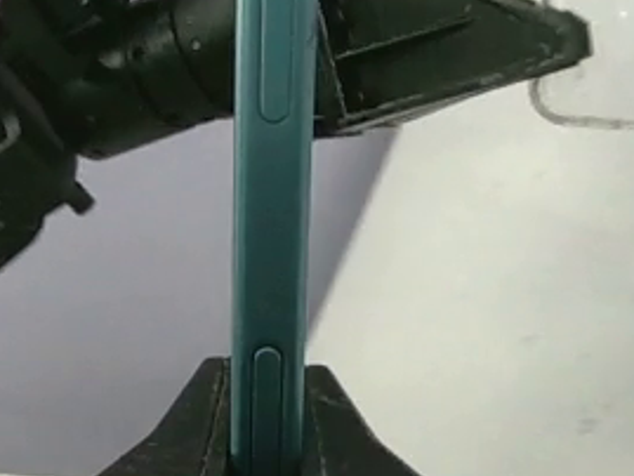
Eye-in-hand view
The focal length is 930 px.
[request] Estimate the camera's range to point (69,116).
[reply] Around 14.3 in.
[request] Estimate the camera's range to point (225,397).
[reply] Around 4.8 in.
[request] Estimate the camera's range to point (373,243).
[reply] Around 32.1 in.
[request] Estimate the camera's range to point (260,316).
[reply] Around 4.2 in.
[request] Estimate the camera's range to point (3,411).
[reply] Around 31.4 in.
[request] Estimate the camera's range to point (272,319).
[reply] Around 4.2 in.
